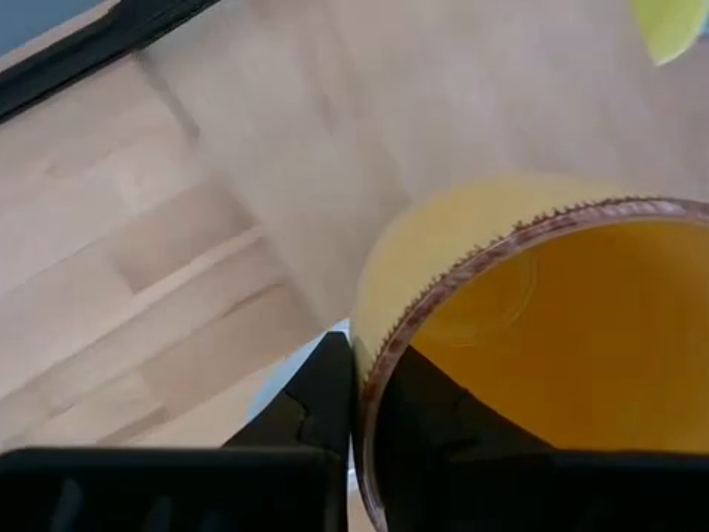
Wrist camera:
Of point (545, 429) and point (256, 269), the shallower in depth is point (545, 429).
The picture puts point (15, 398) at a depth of 323 mm.
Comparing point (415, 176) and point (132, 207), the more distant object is point (132, 207).
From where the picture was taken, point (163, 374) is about 341 mm away.
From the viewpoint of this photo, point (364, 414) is 82 mm away.
